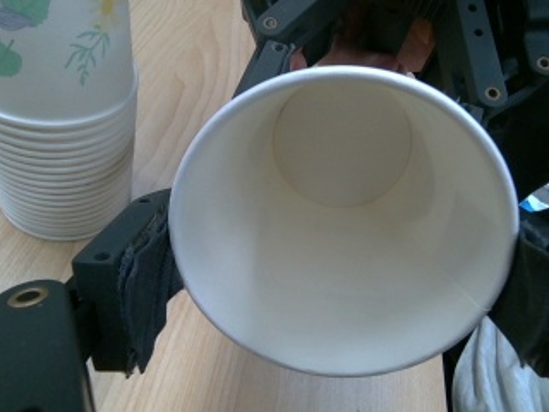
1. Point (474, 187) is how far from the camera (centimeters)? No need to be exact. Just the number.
8
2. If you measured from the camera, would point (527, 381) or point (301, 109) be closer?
point (301, 109)
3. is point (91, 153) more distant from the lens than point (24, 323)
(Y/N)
Y
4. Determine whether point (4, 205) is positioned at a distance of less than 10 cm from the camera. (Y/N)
N
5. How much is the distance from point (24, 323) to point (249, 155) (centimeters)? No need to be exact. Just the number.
7
